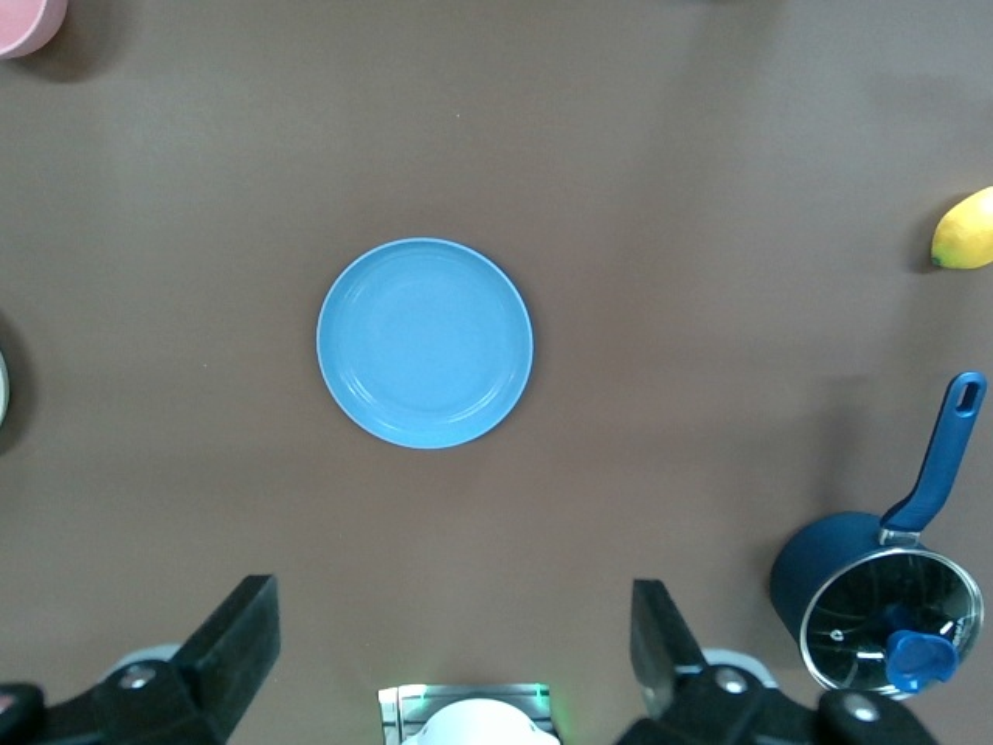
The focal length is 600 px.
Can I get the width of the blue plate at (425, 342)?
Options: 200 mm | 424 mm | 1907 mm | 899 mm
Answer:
200 mm
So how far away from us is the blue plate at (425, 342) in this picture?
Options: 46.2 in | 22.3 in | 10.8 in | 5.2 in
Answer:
22.3 in
